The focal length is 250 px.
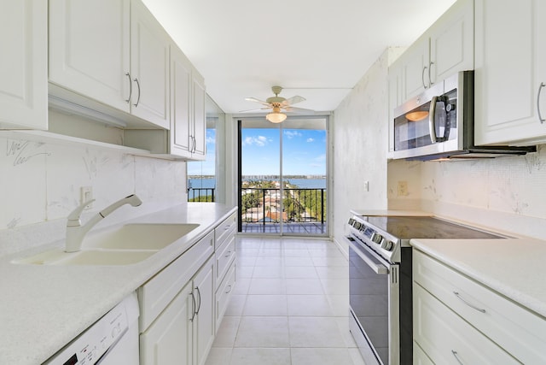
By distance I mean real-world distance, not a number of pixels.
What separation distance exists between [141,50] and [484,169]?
2260 millimetres

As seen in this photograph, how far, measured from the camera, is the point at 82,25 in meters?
1.02

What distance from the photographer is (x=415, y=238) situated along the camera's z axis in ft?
4.33

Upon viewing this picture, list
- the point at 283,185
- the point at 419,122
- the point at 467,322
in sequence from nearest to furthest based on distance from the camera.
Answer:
the point at 467,322 < the point at 419,122 < the point at 283,185

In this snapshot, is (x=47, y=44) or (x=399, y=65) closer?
(x=47, y=44)

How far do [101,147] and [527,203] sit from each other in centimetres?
228

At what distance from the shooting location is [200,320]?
4.74 ft

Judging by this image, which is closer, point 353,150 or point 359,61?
point 359,61

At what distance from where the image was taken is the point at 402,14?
1953 millimetres

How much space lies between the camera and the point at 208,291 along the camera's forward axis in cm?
160

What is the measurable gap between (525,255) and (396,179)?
1.39 metres

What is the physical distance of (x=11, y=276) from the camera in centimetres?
81

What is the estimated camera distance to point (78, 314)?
1.95 ft

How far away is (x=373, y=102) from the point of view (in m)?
2.82

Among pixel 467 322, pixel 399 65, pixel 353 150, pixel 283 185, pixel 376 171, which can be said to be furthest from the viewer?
pixel 283 185

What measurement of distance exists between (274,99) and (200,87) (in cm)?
122

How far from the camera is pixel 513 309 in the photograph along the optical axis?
0.75 meters

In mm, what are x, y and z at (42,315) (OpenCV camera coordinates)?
(-537, 310, 583)

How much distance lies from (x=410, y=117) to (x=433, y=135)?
40cm

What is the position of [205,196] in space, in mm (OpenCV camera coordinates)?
(-1166, 235, 4309)

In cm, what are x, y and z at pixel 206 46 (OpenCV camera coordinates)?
(-64, -131, 242)

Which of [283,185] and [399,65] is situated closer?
[399,65]

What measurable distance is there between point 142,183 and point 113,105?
38.5 inches
